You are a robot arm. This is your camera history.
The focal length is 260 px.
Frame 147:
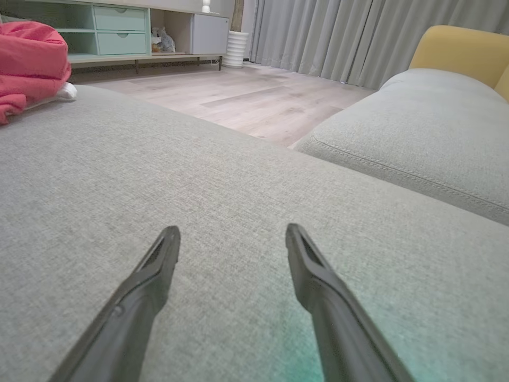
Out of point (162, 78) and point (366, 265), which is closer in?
point (366, 265)
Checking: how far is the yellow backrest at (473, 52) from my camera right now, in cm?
205.1 centimeters
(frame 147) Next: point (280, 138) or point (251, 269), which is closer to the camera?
point (251, 269)
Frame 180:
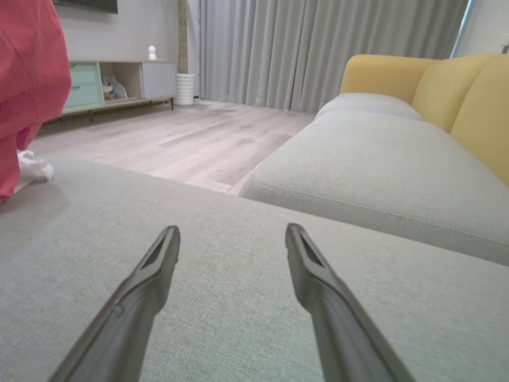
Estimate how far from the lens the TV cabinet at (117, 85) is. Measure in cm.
239.5 centimeters
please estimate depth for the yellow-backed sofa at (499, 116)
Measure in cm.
88.0 centimeters
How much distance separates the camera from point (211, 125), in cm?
245.9 centimeters
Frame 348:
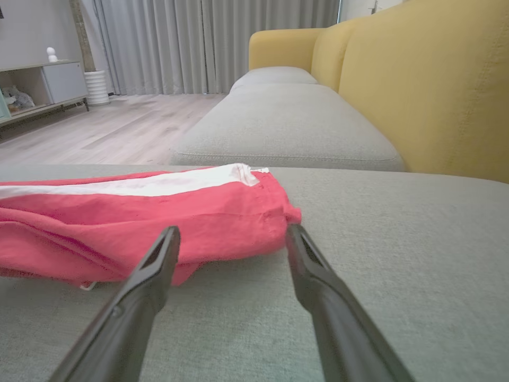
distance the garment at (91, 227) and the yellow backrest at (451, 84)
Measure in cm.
64.9 centimeters
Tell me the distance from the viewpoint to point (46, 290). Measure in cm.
19.8 centimeters
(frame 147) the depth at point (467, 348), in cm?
10.4 centimeters
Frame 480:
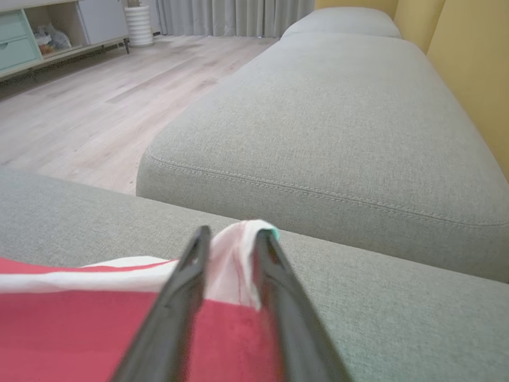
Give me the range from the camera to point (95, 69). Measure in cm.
215.3 centimeters
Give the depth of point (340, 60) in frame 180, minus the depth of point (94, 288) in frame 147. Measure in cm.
311.1 centimeters
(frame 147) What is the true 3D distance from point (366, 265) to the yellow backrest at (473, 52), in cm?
265.6 centimeters
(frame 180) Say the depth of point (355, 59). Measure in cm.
252.3 centimeters
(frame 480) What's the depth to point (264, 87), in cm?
56.3 centimeters
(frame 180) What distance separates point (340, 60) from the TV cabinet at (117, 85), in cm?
244.8 centimeters
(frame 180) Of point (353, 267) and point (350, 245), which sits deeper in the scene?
point (350, 245)
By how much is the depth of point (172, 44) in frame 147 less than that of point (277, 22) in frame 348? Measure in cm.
81.3 centimeters
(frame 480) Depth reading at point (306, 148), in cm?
38.9 centimeters
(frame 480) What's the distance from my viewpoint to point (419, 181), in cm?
35.2 centimeters
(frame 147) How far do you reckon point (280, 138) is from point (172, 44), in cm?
170.5 centimeters
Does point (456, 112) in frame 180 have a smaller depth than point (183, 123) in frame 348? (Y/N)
Y
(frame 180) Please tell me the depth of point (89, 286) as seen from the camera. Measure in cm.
19.0 centimeters
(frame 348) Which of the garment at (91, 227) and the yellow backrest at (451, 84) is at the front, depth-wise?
the garment
